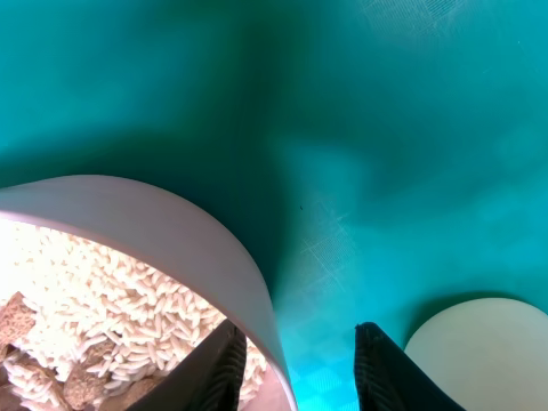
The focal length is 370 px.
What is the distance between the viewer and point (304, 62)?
0.096m

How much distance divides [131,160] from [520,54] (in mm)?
111

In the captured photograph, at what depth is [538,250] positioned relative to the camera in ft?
0.379

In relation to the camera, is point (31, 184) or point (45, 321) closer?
point (31, 184)

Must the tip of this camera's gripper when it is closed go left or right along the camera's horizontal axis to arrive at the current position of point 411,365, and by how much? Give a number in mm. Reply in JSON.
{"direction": "right", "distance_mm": 20}

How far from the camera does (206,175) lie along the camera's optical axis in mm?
113

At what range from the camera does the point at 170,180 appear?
4.50 inches

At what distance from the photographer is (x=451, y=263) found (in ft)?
0.393

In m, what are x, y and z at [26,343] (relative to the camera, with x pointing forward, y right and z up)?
(0.124, -0.079, -0.044)

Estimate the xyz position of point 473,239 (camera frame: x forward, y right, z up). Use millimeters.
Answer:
(115, 64, -11)

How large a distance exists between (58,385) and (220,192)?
3.31 inches

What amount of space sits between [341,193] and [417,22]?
5.0 centimetres

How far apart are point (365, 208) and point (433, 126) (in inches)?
1.21

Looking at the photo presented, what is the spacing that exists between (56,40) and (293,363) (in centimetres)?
13.1

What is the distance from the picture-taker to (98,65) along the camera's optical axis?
101 millimetres

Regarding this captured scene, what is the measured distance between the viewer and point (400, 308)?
0.425ft

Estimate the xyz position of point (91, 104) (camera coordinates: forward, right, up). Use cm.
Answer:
(10.6, -5.0, 2.8)

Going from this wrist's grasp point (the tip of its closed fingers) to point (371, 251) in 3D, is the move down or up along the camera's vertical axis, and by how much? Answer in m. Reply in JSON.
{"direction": "up", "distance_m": 0.019}

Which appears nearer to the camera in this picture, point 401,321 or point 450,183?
point 450,183

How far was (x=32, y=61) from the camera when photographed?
10.2cm

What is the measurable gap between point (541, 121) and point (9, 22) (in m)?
0.143

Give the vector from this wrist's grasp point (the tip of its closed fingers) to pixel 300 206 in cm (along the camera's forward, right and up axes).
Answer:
(2.0, 0.2, 3.4)

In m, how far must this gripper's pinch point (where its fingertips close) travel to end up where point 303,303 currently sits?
0.037

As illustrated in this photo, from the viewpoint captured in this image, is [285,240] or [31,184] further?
[285,240]

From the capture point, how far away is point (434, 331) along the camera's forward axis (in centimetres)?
12.1
